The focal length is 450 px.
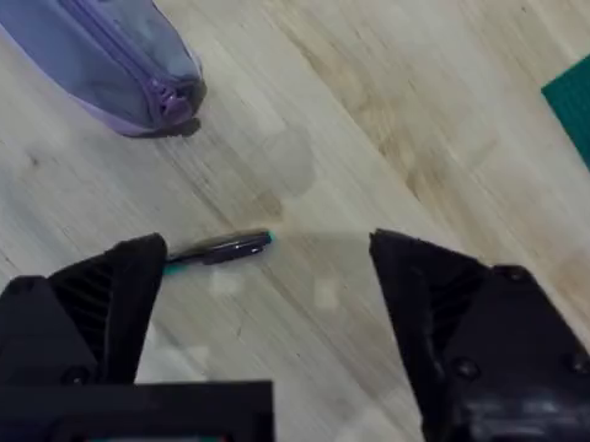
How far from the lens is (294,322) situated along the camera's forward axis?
0.360m

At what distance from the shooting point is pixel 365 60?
368mm

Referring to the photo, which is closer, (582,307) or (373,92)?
(373,92)

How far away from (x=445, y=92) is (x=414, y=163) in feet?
0.215

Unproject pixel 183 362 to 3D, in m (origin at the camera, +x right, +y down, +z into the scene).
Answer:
(-0.086, 0.110, 0.345)

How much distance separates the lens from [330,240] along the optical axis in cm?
36.4

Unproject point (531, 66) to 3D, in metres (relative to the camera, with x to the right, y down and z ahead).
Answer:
(0.201, -0.132, 0.395)

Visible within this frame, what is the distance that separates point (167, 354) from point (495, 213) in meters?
0.292

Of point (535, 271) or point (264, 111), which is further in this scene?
point (535, 271)

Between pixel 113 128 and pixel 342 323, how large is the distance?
9.21 inches

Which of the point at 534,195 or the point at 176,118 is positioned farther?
the point at 534,195

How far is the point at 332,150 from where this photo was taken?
36.4 cm

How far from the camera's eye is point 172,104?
280 millimetres

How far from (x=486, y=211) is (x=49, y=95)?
36.0cm

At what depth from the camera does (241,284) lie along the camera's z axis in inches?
13.85

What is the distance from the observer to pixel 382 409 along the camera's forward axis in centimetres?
37.5

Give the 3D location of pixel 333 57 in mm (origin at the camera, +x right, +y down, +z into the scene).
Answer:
(31, -132, 363)

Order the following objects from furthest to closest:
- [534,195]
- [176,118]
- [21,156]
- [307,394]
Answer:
[534,195] → [307,394] → [21,156] → [176,118]

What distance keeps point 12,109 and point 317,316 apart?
280 millimetres

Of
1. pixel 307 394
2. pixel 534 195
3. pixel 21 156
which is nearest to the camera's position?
pixel 21 156

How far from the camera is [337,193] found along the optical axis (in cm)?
36.5

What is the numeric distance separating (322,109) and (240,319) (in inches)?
7.07

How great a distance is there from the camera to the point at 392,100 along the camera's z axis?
37.2 cm
